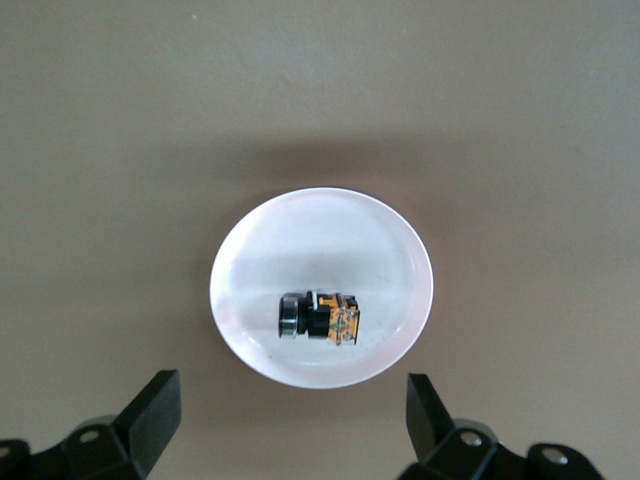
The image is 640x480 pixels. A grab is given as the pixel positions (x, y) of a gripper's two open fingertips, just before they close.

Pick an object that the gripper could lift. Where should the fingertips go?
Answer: [[315, 341], [324, 276]]

